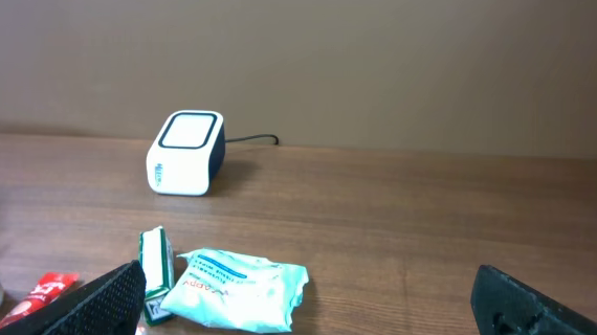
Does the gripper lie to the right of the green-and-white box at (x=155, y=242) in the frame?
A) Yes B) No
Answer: A
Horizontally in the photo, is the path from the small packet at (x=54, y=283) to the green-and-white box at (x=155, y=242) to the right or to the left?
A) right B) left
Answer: A
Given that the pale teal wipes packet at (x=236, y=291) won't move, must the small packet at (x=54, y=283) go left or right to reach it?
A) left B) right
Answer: B
